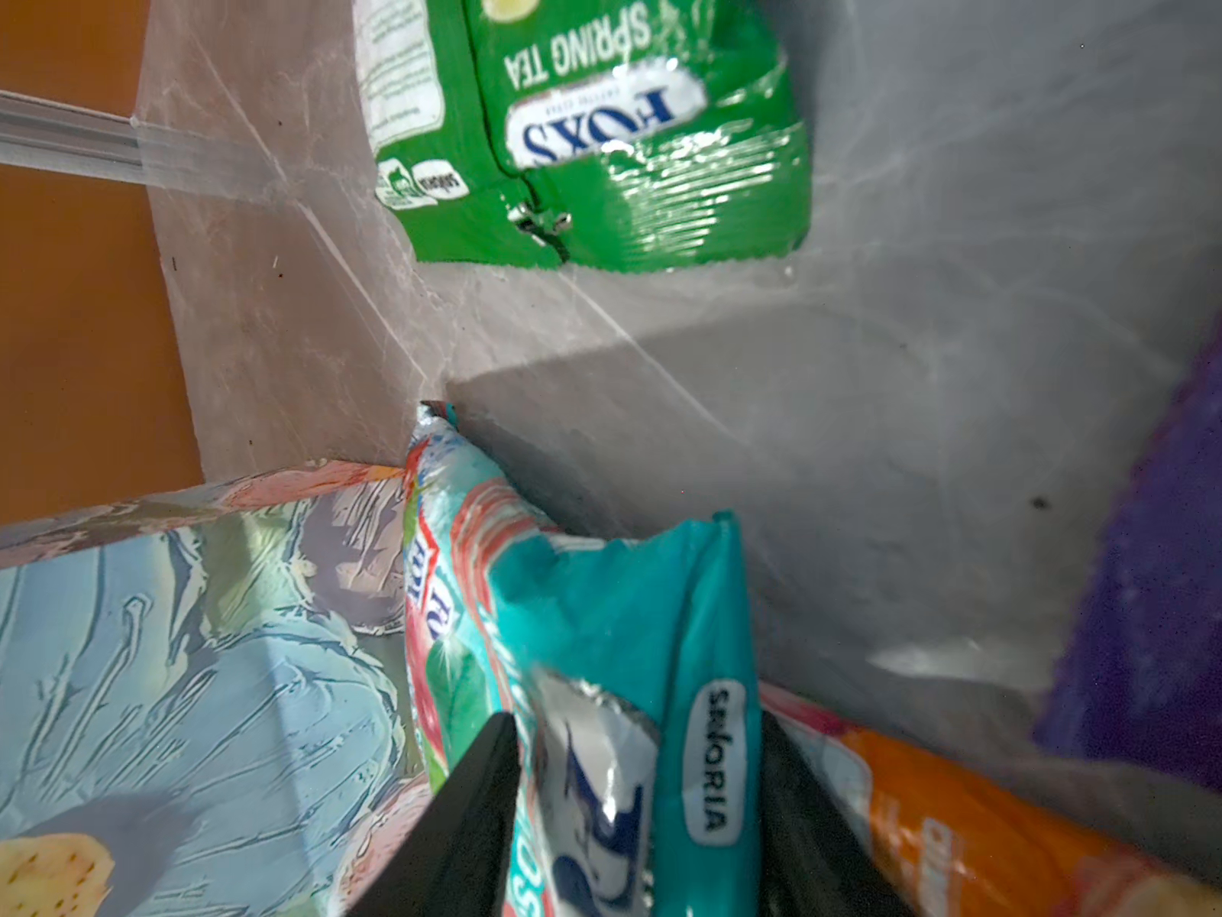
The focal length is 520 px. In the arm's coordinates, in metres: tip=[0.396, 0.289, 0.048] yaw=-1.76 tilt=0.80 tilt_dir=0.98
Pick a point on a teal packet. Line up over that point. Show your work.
Teal packet: at (652, 785)
Where the gripper would land: (621, 738)
Gap right in the image ≈ 0.018 m
Gap up in the image ≈ 0.009 m (as if seen from straight overhead; perspective puts the point's pixel below the landing spot)
Image right, in the arm's axes = (cos(yaw), sin(yaw)) = (cos(-1.76), sin(-1.76)) = (-0.188, -0.982)
Image up, in the arm's axes = (-sin(yaw), cos(yaw)) = (0.982, -0.188)
Move = gap right * image right + gap up * image up = 0.018 * (-0.188, -0.982) + 0.009 * (0.982, -0.188) = (0.005, -0.019) m
New position = tip + move = (0.396, 0.289) + (0.005, -0.019) = (0.401, 0.270) m
Distance to move = sqrt(0.005^2 + (-0.019)^2) = 0.01965 m
Lined up before moving (within 0.02 m)? 0.01965 < 0.02, so yes
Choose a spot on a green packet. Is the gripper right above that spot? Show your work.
Green packet: at (591, 131)
Where the gripper would land: (621, 738)
Gap right in the image ≈ -0.017 m
Gap up in the image ≈ 0.103 m
Image right, in the arm's axes = (cos(yaw), sin(yaw)) = (cos(-1.76), sin(-1.76)) = (-0.188, -0.982)
Image up, in the arm's axes = (-sin(yaw), cos(yaw)) = (0.982, -0.188)
Move = gap right * image right + gap up * image up = -0.017 * (-0.188, -0.982) + 0.103 * (0.982, -0.188) = (0.104, -0.003) m
New position = tip + move = (0.396, 0.289) + (0.104, -0.003) = (0.500, 0.286) m
Distance to move = sqrt(0.104^2 + (-0.003)^2) = 0.104 m
Lined up (within 0.02 m)? 0.104 >= 0.02, so no
